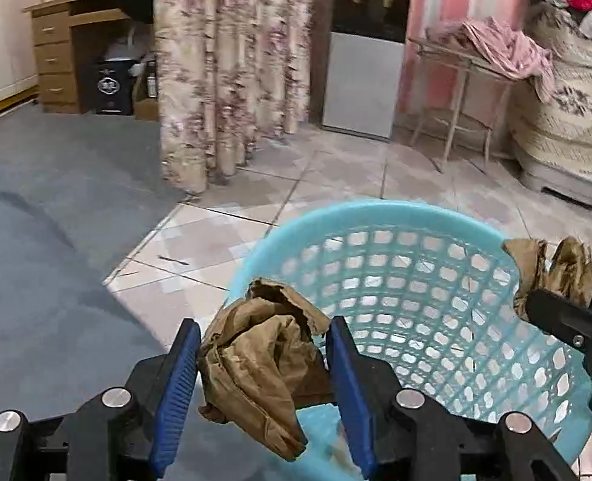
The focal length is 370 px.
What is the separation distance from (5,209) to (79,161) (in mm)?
1365

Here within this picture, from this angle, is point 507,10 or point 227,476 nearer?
point 227,476

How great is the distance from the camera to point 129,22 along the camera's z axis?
1.676 meters

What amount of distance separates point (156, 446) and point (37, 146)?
6.618 feet

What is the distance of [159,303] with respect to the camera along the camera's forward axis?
84.8 cm

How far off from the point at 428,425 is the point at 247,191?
1245 millimetres

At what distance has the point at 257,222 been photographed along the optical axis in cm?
114.4

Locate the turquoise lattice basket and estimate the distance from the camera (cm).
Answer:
(432, 300), 34.1 cm

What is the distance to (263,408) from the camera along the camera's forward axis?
0.334 feet

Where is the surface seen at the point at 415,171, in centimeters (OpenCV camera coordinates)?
(52.5, -29.8, 155.3)

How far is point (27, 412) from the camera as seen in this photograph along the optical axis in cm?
13.8

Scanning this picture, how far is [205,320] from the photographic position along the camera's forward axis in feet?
2.709

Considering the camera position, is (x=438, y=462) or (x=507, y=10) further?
(x=507, y=10)

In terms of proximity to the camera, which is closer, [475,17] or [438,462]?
[438,462]

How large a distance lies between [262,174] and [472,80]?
123.9 centimetres

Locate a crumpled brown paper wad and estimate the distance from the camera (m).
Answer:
[262,366], 0.104 m

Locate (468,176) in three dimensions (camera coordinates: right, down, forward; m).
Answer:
(0.790, -0.286, 1.567)

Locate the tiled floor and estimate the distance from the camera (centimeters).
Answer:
[323,166], 148.6 centimeters

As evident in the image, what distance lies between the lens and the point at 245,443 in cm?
15.4

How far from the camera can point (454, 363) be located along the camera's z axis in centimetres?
34.2
